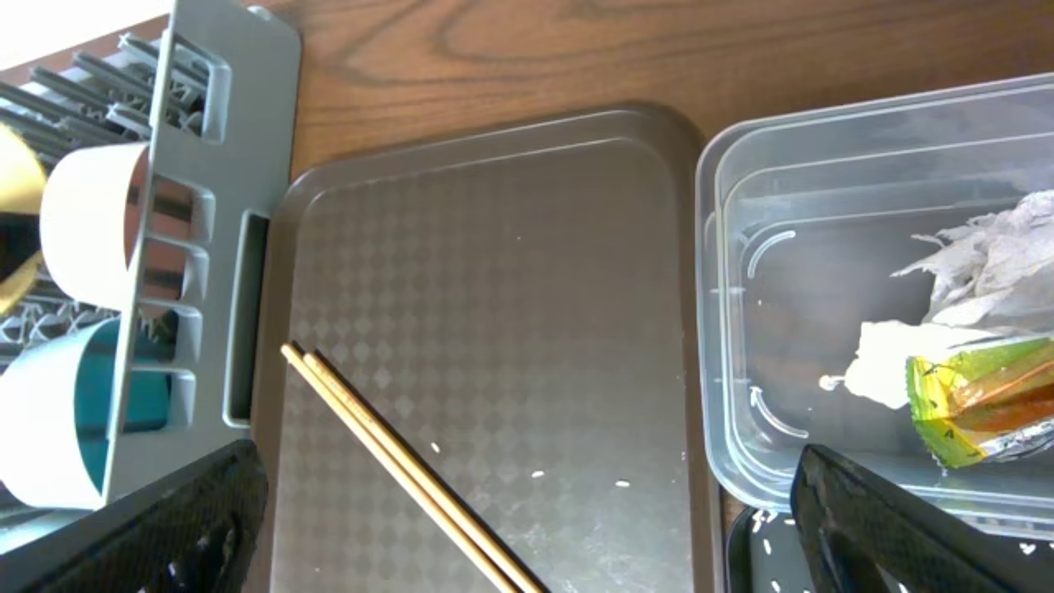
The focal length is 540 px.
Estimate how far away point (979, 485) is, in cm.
22.2
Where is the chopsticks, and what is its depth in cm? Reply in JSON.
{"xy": [412, 478], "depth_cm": 32.6}
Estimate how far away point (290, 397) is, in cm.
37.1
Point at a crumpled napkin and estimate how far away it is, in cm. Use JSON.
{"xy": [972, 264], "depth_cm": 22.2}
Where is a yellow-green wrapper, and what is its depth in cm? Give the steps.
Pixel: (980, 396)
Endpoints: (976, 346), (997, 458)
Size in pixels = sqrt((997 - 976)^2 + (458 - 346)^2) = 114 px
True size ≈ 4.4 cm
Distance = focal length * true size / size in pixels = 540 * 4.4 / 114 = 20.8 cm
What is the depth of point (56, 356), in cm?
29.5
